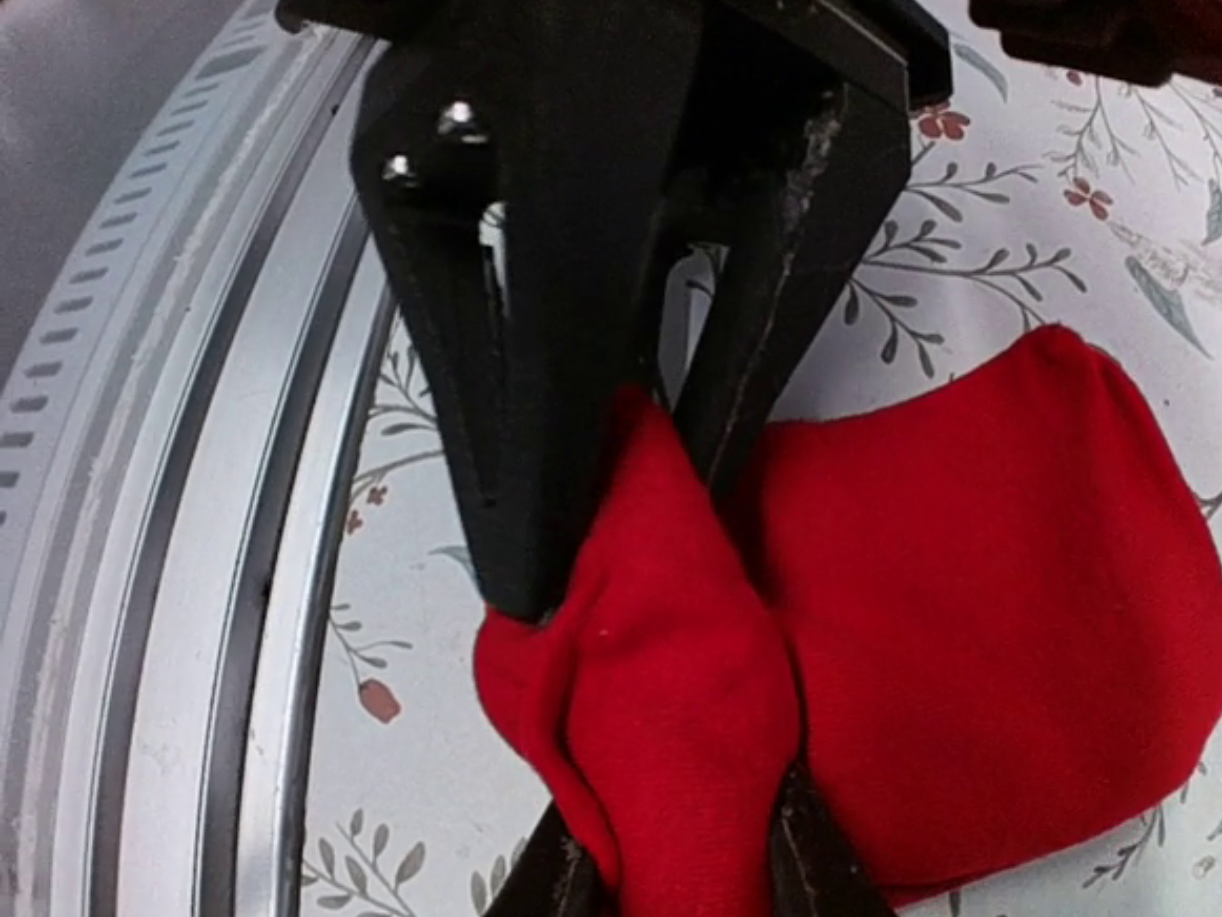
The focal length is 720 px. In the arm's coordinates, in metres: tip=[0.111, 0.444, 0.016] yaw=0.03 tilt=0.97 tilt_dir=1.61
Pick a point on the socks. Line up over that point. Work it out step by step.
Socks: at (989, 579)
Going straight down, the gripper lands at: (687, 794)
Offset right in the picture ≈ 0.050 m
Offset up in the picture ≈ 0.030 m
Picture right, in the arm's axes = (cos(yaw), sin(yaw)) = (cos(0.03), sin(0.03)) = (1.000, 0.030)
Picture up, in the arm's axes = (-sin(yaw), cos(yaw)) = (-0.030, 1.000)
Move = offset right × picture right + offset up × picture up = 0.050 × (1.000, 0.030) + 0.030 × (-0.030, 1.000) = (0.049, 0.032) m
Goal = tip + move = (0.111, 0.444) + (0.049, 0.032) = (0.160, 0.476) m
Length of the move = √(0.049² + 0.032²) = 0.059 m
Already lined up (within 0.02 m)? 0.059 ≥ 0.02, so no
